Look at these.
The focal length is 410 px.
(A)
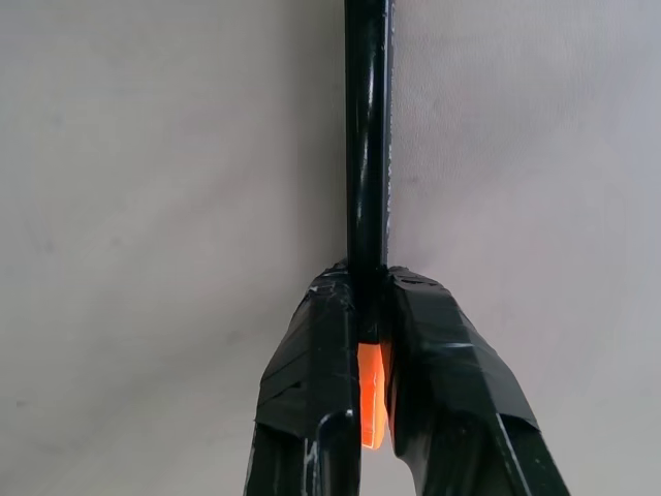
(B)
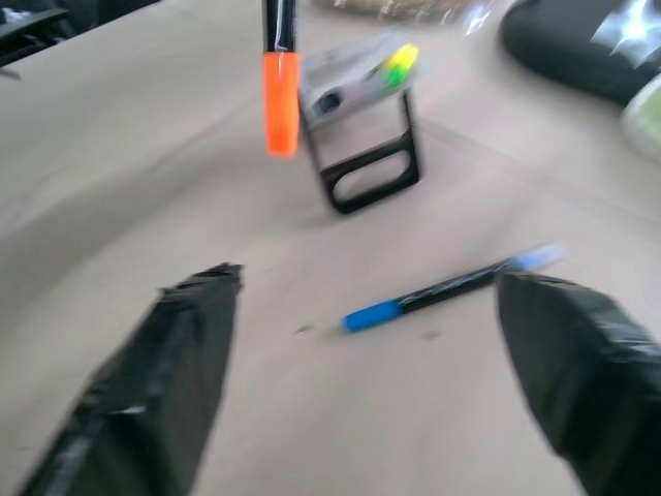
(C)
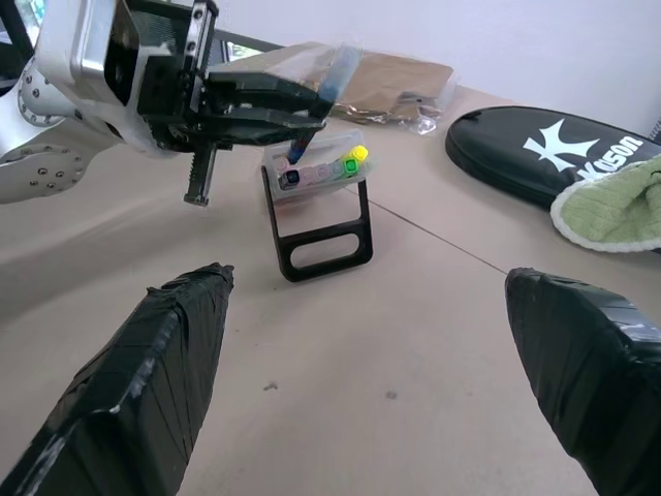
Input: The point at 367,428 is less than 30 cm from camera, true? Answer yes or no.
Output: yes
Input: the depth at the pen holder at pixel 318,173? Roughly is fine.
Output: It's 28 cm away.
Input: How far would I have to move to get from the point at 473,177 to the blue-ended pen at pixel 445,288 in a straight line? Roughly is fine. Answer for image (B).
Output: I get 11 cm.
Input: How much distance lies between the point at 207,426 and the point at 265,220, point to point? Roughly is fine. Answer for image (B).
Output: Approximately 22 cm.
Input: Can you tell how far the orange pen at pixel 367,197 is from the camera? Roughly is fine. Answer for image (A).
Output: 8 cm or so.
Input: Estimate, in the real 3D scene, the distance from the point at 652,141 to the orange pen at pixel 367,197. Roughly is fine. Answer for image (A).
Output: Around 7 cm.
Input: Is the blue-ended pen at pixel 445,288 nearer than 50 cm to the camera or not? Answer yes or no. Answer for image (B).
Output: yes
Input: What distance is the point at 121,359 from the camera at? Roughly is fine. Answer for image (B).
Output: Looks like 6 cm.
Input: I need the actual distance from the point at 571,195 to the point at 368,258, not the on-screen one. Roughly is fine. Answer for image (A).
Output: That's roughly 6 cm.
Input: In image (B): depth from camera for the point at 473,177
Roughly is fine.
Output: Roughly 30 cm from the viewpoint.
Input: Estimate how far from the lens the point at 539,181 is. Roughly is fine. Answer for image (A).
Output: Approximately 10 cm.
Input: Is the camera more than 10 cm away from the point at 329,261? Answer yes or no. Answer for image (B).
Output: yes
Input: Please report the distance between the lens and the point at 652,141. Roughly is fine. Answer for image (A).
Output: The point at 652,141 sits about 10 cm away.
